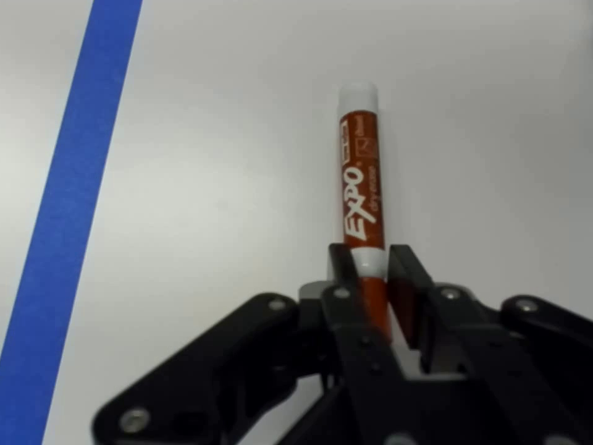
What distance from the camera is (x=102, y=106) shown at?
0.691 ft

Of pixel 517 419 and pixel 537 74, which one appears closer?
pixel 517 419

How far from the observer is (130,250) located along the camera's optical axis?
195 mm

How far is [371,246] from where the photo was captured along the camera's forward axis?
17.3cm

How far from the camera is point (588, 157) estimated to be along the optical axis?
0.23 meters

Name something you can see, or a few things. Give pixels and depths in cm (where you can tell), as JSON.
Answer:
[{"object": "bench", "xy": [220, 185], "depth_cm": 20.6}, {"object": "cap", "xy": [375, 300]}]

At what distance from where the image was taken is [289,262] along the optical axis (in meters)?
0.20

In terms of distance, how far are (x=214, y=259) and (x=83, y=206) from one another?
63 millimetres

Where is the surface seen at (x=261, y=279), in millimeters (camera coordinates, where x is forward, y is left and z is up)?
(196, 15, -25)

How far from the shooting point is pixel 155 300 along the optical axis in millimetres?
190

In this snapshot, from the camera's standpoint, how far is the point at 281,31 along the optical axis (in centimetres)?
23.0

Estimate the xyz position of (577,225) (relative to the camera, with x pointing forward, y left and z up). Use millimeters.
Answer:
(215, -131, -1)

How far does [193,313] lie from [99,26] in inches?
5.85

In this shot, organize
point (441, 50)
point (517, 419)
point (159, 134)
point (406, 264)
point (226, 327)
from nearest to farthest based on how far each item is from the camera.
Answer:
point (517, 419), point (226, 327), point (406, 264), point (159, 134), point (441, 50)

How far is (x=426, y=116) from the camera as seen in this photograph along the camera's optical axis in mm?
224

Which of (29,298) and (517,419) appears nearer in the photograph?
(517,419)

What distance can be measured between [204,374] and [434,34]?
8.40 inches

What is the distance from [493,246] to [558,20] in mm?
134
